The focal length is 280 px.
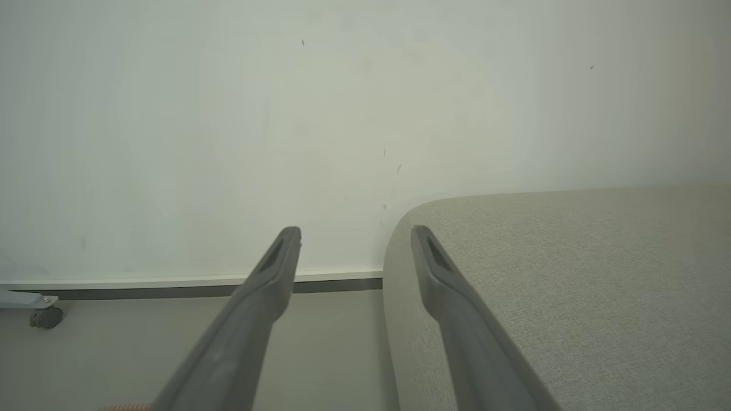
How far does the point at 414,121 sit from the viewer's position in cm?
56.3

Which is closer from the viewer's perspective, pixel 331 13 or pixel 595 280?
pixel 595 280

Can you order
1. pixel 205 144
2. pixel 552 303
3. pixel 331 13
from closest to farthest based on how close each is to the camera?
1. pixel 552 303
2. pixel 331 13
3. pixel 205 144

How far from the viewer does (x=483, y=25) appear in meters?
0.49

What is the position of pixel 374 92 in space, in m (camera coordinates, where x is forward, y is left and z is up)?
(0.533, -0.014, 0.257)

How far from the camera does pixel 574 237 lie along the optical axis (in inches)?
13.55

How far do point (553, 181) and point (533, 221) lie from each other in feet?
1.10

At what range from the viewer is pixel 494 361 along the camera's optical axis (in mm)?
61

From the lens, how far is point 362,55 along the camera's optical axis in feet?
1.65

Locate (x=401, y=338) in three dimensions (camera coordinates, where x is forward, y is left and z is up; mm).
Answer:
(369, -45, -152)

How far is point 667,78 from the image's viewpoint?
1.739 ft

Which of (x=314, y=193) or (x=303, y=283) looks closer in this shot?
(x=314, y=193)

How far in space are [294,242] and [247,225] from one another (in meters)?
0.61

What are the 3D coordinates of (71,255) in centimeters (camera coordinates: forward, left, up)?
(66.7, 75.6, -7.8)

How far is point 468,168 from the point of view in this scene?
61.3 cm

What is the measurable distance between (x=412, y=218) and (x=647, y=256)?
29.8cm

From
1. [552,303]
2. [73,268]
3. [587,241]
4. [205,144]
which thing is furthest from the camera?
[73,268]

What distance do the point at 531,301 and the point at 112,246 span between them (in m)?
0.89

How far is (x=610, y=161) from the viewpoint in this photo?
61.6cm

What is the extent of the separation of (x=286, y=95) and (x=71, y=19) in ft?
1.31

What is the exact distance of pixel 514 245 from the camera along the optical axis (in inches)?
13.46

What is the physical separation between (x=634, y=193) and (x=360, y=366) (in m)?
0.60

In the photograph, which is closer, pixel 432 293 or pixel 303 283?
pixel 432 293
